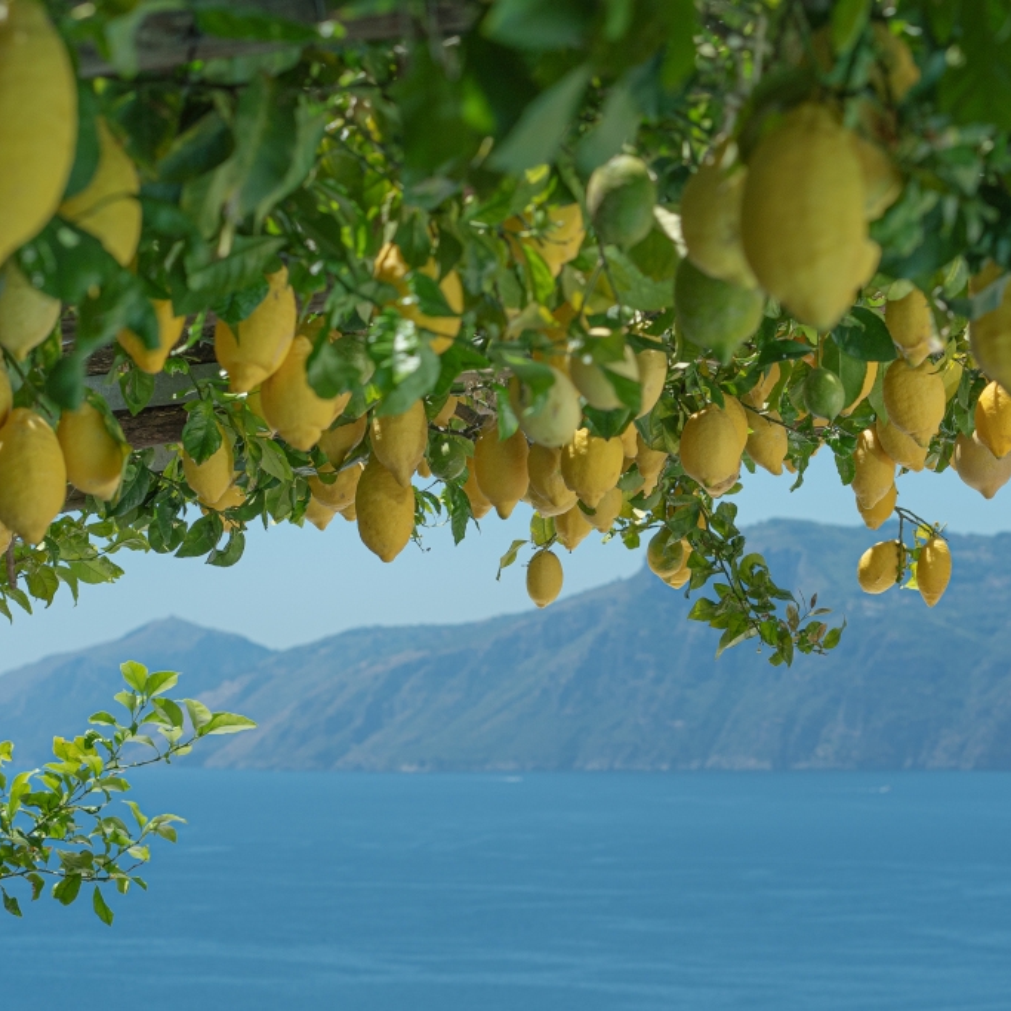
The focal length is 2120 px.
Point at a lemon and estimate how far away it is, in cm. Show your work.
Pixel: (807, 215)
Edge pixels: (798, 107), (817, 327)
Span in pixels = √((817 - 798)² + (327 - 107)²) = 221 px
Physical span ≈ 11.3 cm
Depth = focal length × physical span / span in pixels = 2120 × 11.3 / 221 = 108.4 cm
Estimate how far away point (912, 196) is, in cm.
114.2
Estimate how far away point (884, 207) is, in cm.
115.4
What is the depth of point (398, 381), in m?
1.273
